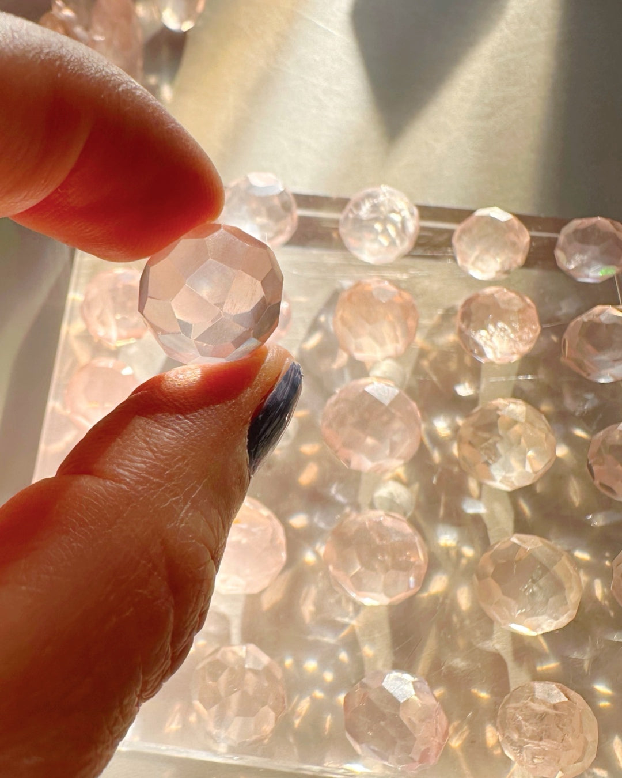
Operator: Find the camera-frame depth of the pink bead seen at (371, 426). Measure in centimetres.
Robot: 14.7 centimetres
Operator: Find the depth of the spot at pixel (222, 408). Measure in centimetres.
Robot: 11.3 centimetres
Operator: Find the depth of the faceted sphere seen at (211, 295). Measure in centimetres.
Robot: 11.4 centimetres
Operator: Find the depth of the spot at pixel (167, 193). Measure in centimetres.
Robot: 12.1 centimetres
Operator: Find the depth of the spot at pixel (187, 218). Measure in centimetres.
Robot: 12.3 centimetres
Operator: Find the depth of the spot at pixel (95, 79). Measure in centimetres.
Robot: 11.3 centimetres
